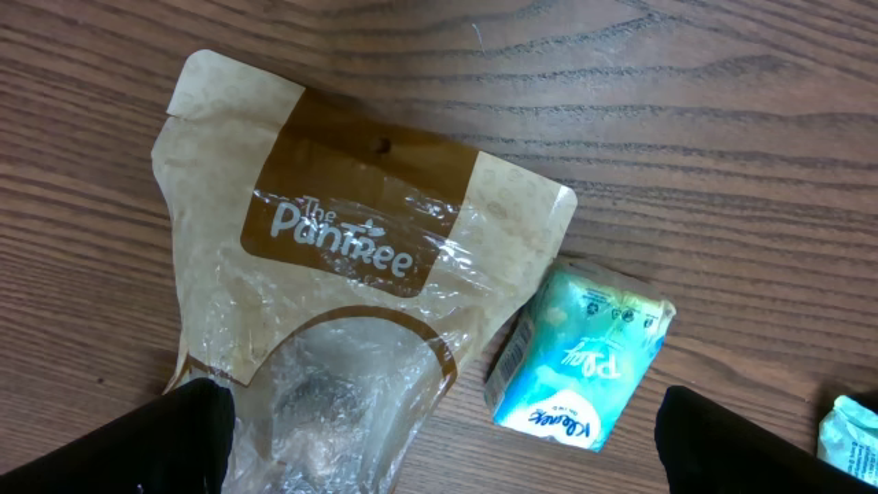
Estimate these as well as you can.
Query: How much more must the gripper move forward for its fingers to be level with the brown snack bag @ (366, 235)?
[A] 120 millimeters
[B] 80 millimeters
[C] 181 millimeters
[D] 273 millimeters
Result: [B]
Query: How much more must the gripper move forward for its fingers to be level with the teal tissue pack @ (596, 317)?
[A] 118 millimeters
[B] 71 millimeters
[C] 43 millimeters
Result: [B]
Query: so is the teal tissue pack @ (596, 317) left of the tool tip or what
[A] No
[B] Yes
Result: [A]
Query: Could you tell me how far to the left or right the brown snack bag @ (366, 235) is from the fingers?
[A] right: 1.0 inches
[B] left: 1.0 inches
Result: [B]
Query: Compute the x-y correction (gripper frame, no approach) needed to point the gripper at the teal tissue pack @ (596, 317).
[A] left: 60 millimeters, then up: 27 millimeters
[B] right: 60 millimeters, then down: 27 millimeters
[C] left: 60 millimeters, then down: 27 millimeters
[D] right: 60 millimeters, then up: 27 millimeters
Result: [B]
